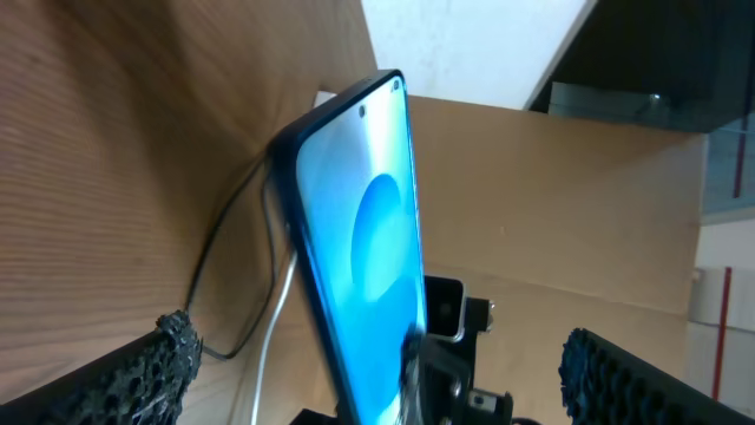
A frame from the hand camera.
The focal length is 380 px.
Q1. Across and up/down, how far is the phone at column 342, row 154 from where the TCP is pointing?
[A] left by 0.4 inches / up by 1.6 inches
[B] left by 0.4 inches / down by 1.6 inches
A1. A

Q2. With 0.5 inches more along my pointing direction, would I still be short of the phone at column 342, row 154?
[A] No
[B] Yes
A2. B

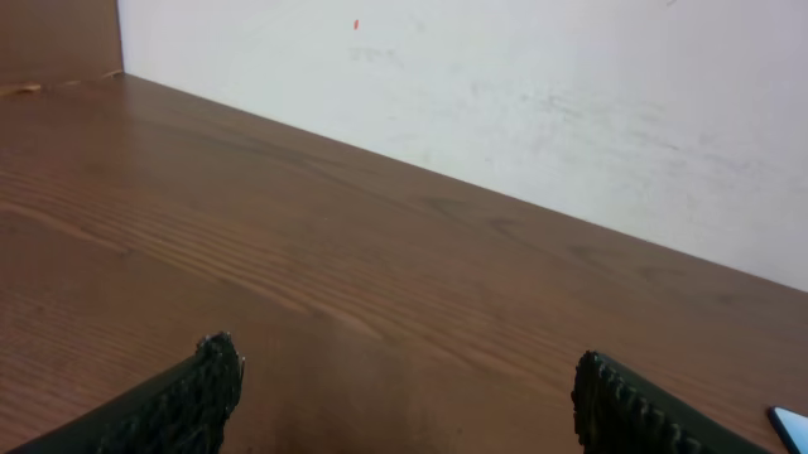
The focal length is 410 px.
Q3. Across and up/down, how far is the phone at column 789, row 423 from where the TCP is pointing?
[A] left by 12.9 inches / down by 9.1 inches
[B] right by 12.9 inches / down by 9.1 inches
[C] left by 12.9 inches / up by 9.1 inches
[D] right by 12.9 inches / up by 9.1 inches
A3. B

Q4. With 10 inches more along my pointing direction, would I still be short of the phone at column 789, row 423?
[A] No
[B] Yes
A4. A

